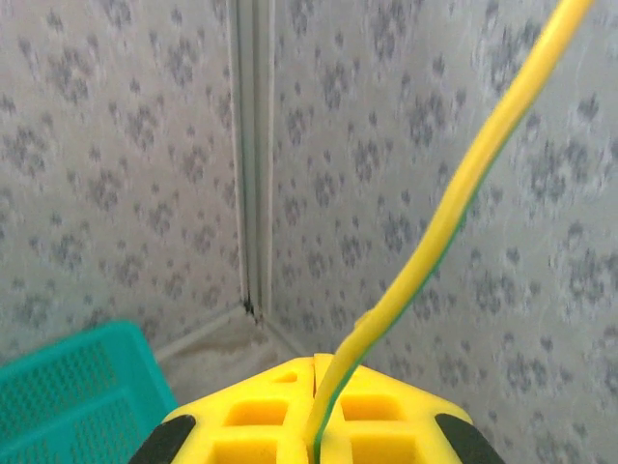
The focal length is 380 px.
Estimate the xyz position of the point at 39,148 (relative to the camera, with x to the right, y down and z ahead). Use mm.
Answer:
(-272, -84, 375)

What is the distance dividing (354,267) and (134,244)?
0.971 feet

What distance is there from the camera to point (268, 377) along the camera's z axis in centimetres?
7.9

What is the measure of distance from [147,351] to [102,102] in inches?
12.04

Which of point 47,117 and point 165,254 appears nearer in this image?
point 47,117

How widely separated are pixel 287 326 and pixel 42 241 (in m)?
0.419

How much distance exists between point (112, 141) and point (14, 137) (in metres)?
0.088

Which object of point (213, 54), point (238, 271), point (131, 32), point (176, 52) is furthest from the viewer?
point (238, 271)

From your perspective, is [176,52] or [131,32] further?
[176,52]

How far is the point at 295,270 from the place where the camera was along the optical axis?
0.607m

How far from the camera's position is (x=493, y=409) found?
15.91 inches

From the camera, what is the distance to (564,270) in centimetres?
29.7

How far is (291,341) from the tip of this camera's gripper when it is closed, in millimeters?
619

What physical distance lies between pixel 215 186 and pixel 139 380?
285 mm

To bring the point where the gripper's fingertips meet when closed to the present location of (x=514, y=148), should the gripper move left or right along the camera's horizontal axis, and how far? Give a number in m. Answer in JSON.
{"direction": "right", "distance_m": 0.158}

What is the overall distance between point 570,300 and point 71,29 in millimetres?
497

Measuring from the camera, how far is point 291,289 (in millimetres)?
644

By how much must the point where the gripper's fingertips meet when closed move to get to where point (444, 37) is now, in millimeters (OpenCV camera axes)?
(107, -192, 207)

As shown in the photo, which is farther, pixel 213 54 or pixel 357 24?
pixel 213 54

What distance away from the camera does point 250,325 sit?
2.178 ft

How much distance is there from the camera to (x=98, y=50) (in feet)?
1.207

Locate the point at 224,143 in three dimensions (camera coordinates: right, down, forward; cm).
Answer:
(-11.9, -12.3, 52.3)

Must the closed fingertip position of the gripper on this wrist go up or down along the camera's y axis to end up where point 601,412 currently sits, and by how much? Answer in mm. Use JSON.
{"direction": "down", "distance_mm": 117}

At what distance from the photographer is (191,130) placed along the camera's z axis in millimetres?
480

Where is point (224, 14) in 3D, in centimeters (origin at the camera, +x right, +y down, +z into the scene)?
(-10.0, -25.2, 43.4)

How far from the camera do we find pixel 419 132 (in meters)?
0.350

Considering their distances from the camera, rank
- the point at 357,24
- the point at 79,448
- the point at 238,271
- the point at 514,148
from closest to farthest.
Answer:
the point at 514,148, the point at 357,24, the point at 79,448, the point at 238,271
